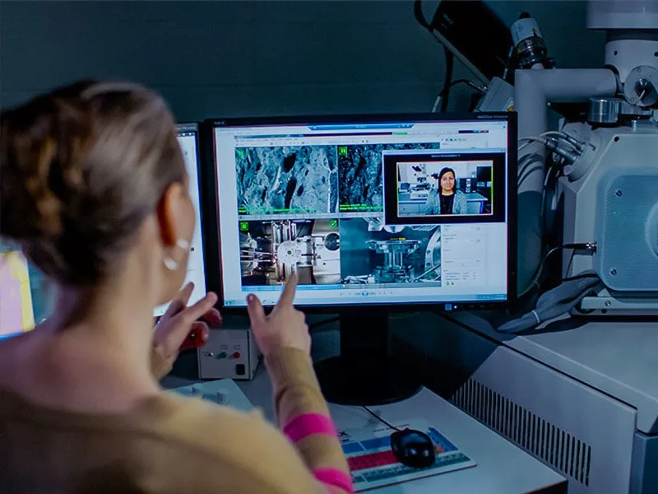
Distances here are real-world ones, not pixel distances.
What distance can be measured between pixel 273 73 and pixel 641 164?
758 millimetres

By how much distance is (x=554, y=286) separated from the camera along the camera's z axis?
1.25 metres

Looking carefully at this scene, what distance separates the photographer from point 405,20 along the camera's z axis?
1.51 m

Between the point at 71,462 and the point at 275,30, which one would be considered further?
the point at 275,30

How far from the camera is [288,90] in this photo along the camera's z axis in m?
1.48

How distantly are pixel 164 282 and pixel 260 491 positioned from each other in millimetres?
198

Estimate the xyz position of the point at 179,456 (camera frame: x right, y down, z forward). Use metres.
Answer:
(-0.12, 0.17, 0.54)

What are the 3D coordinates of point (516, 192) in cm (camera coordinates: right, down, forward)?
(31, -9, 112)

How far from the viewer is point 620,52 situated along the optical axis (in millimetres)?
1251

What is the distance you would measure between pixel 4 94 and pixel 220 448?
1092mm

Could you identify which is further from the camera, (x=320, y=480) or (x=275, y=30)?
(x=275, y=30)

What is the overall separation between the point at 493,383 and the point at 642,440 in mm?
315

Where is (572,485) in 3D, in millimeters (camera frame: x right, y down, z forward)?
(354, 345, 979)

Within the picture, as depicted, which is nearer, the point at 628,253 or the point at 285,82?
the point at 628,253

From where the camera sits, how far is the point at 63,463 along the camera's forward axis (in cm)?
55

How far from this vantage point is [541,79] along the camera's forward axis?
121 cm

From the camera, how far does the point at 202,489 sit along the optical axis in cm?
55

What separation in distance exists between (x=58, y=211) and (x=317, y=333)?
37.5 inches

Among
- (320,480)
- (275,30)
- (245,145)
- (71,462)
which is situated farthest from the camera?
(275,30)

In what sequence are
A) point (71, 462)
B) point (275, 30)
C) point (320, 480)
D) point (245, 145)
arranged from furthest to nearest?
point (275, 30) > point (245, 145) > point (320, 480) > point (71, 462)

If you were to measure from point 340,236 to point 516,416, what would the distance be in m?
0.41

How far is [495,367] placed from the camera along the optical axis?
115cm

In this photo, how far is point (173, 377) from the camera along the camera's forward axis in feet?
4.09
